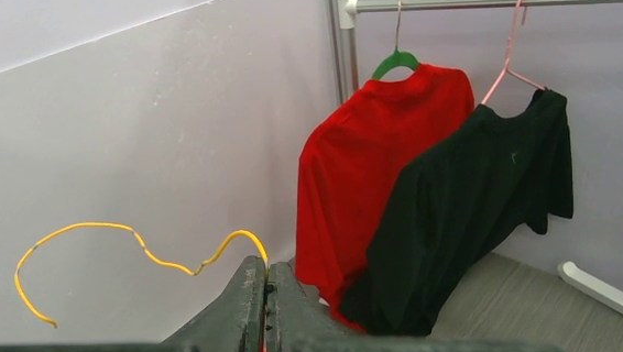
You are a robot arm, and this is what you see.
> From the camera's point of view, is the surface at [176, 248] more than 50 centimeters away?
Yes
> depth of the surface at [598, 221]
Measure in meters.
0.876 meters
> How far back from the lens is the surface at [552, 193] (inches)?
35.2 inches
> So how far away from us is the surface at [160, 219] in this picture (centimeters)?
83.1 centimeters
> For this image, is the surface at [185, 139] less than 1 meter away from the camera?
Yes
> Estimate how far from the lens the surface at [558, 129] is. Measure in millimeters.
828 millimeters
